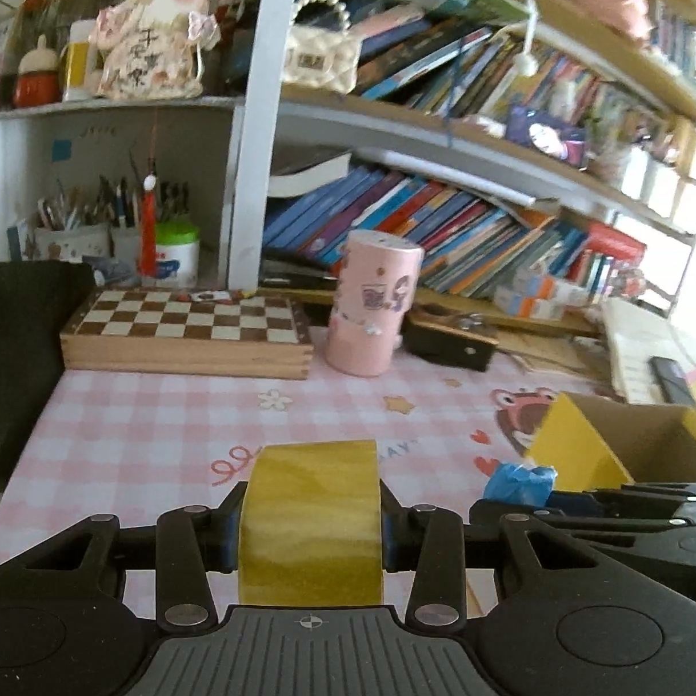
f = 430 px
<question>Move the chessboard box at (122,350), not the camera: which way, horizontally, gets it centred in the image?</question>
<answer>right</answer>
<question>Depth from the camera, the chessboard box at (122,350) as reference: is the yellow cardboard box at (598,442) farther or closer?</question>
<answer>closer</answer>
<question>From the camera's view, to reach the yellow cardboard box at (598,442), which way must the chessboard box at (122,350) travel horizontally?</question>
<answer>right</answer>
